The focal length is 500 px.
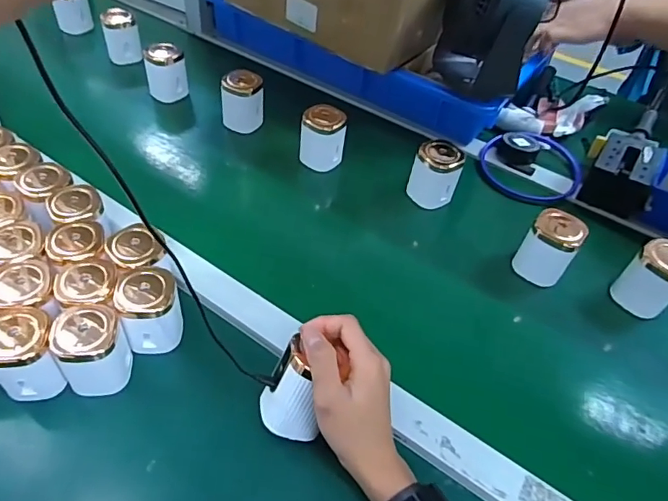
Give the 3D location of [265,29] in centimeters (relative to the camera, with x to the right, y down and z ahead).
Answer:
(-11.9, -38.0, 86.0)

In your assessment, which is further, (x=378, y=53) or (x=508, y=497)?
(x=378, y=53)

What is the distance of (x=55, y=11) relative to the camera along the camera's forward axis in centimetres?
87.5

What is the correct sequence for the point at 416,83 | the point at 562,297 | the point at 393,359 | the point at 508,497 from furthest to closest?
the point at 393,359 → the point at 416,83 → the point at 562,297 → the point at 508,497

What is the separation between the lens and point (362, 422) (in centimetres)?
38.0

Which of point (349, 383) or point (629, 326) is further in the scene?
point (629, 326)

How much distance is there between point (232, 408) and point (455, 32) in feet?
1.869

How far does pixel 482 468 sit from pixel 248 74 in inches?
22.85

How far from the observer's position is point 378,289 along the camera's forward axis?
0.917 m

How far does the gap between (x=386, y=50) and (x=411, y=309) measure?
1.396ft

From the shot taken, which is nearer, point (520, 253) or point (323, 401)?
point (323, 401)

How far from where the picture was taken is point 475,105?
0.727m

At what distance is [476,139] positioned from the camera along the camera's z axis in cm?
78.0

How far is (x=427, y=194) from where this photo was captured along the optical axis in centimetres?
67.5

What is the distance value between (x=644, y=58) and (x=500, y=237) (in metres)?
0.665

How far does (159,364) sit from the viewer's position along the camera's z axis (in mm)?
488

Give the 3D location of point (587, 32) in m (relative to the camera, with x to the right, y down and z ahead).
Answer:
(0.371, -0.320, 0.762)

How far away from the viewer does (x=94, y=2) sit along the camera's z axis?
0.897m

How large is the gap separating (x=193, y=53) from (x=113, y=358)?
0.720m

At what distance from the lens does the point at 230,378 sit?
485 millimetres

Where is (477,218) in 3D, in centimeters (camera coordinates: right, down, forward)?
(23.4, -5.3, 83.8)

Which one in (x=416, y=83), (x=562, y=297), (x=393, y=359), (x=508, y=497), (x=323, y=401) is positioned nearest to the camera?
(x=323, y=401)

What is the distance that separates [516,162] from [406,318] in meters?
0.316
